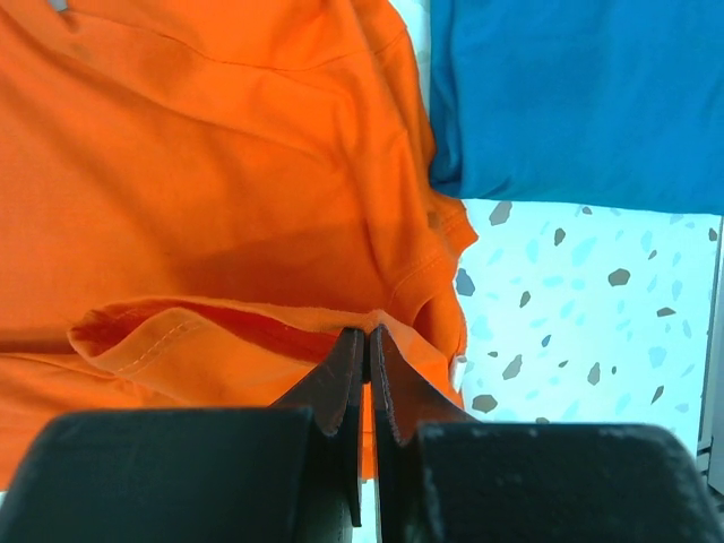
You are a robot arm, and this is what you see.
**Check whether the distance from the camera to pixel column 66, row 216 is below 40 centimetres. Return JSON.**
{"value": true}

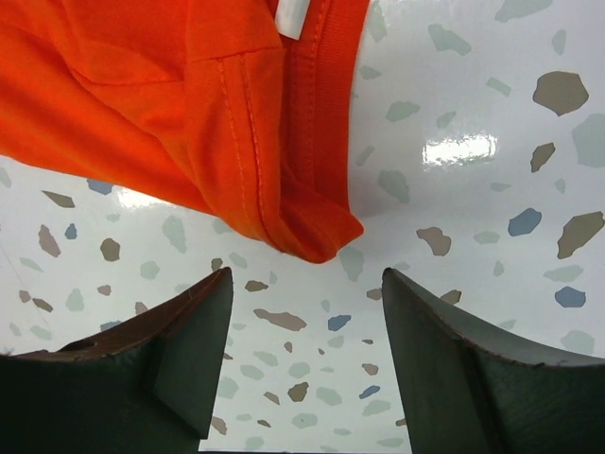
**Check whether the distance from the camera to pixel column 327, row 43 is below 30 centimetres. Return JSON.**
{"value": true}

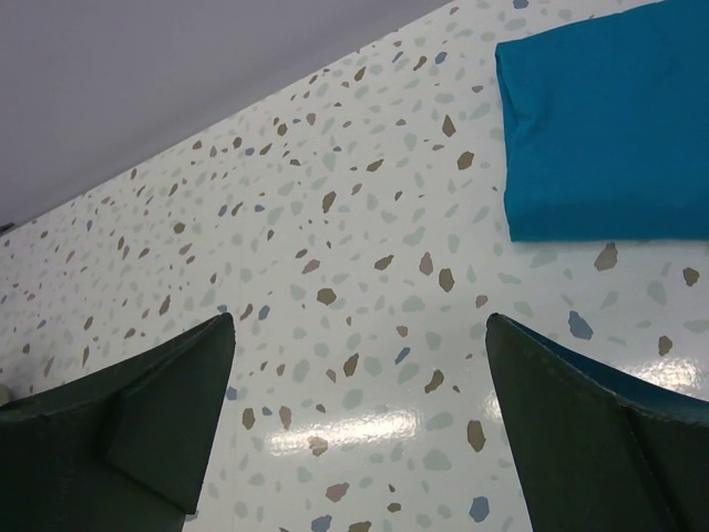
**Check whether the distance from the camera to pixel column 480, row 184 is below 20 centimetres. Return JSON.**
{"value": false}

